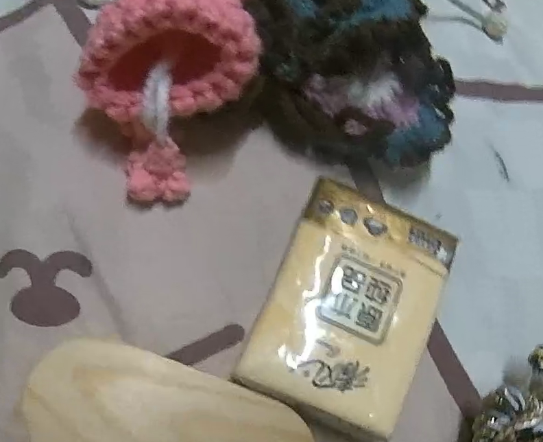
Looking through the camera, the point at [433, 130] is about 8 inches away.
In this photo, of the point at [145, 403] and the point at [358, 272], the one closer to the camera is the point at [145, 403].
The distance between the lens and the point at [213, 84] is 7 inches.
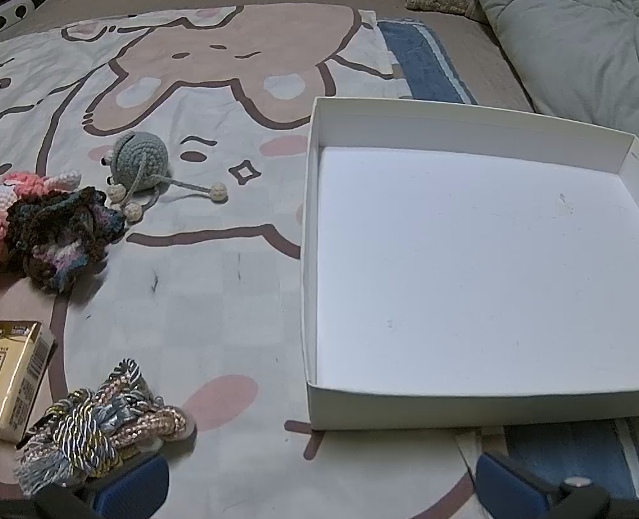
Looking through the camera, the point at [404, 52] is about 22 inches away.
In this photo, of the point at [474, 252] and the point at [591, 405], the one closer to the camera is the point at [591, 405].
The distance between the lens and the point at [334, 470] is 9 inches.
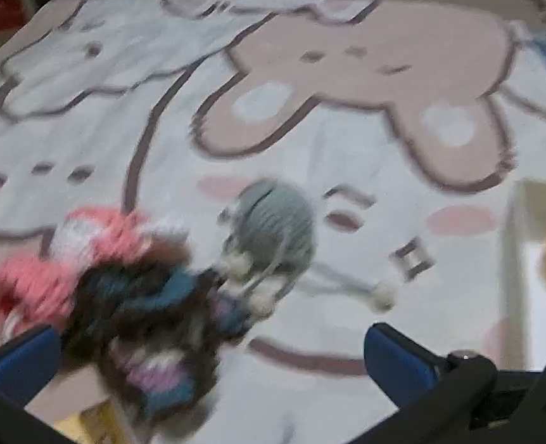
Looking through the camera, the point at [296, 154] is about 15 inches away.
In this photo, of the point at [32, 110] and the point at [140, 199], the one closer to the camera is the point at [140, 199].
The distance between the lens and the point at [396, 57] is 18 inches.
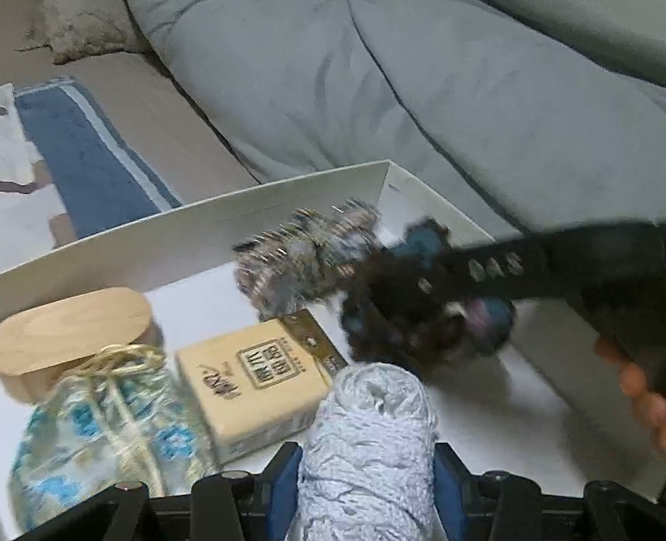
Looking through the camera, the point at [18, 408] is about 8 inches away.
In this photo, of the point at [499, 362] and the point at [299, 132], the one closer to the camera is the point at [499, 362].
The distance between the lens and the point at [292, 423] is 8 inches.
